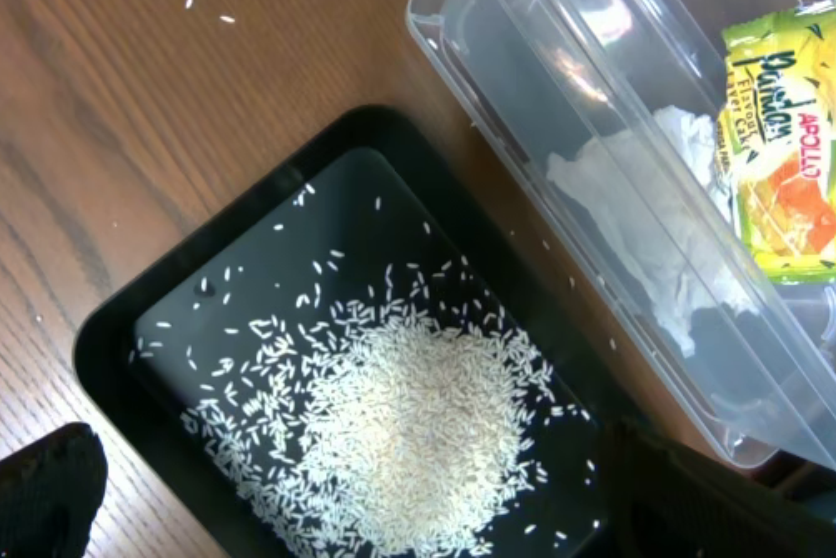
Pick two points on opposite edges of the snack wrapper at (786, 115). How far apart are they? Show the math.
Physical size ≈ 13.0 cm
Opposite edges: (778, 13), (800, 280)
Size in the image = √((800 − 778)² + (280 − 13)²) = 268 px
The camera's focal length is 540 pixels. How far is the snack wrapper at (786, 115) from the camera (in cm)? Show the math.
Distance from the camera = focal length × physical size / size in the image = 540 × 13.0 / 268 = 26.2 cm
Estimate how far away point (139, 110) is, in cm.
27.4
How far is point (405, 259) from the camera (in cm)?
28.6
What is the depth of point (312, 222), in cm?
28.0
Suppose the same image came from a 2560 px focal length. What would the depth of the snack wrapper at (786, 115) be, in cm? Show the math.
Distance from the camera = focal length × physical size / size in the image = 2560 × 13.0 / 268 = 124.2 cm
